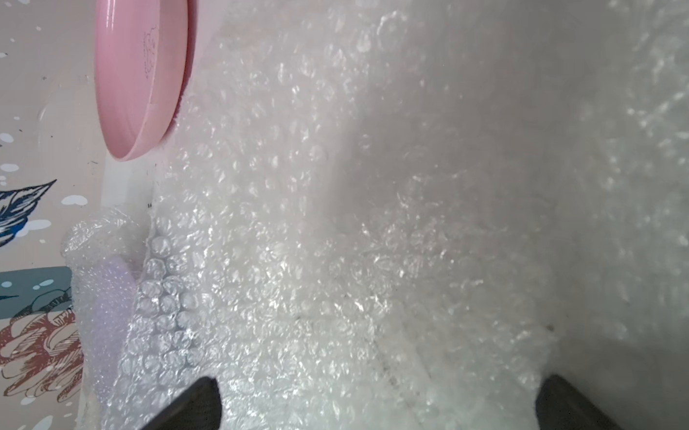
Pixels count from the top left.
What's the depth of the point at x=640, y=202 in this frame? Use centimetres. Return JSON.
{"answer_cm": 7.6}
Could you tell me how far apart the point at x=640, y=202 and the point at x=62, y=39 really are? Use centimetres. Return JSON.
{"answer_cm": 57.6}
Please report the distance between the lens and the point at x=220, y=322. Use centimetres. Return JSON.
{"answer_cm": 24.7}
